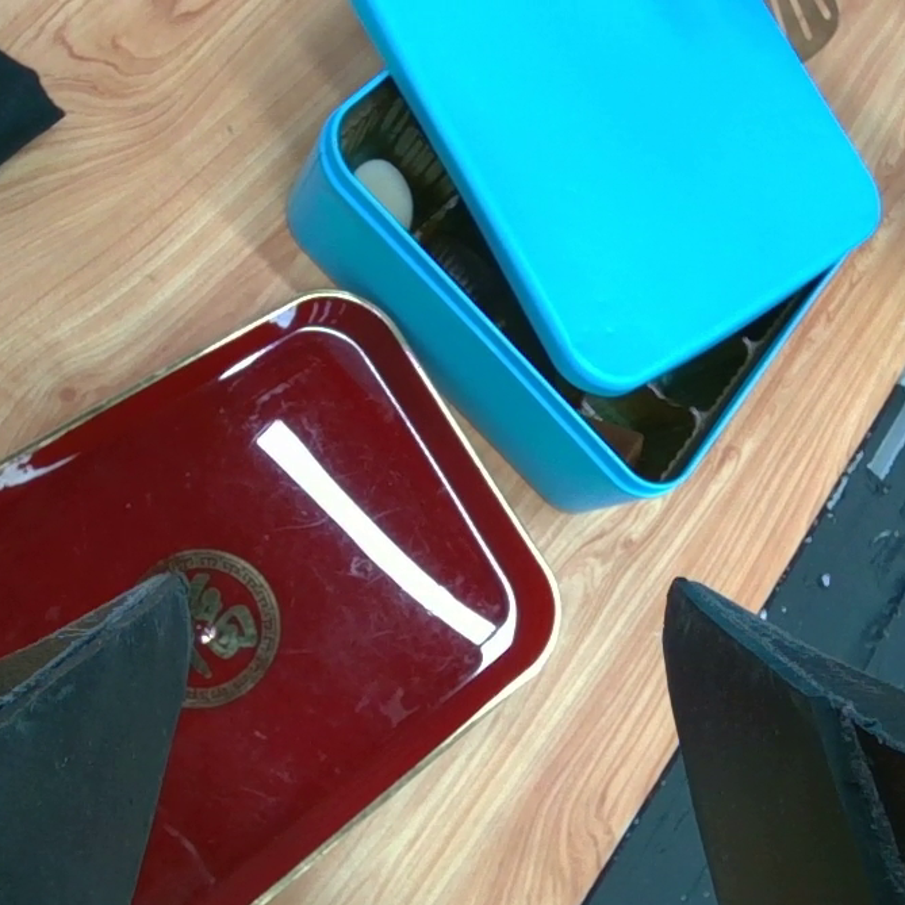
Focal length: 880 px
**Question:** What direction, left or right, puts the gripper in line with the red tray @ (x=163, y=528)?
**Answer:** Left, that's it.

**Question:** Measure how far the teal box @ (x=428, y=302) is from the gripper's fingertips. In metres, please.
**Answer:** About 0.187 metres from the teal box @ (x=428, y=302).

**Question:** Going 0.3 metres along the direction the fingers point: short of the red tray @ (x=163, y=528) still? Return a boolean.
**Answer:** false

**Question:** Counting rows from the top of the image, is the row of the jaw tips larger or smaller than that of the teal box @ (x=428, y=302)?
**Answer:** The row number is larger for the jaw tips.

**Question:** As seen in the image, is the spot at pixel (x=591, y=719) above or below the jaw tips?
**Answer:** The spot at pixel (x=591, y=719) appears below the jaw tips in the image.

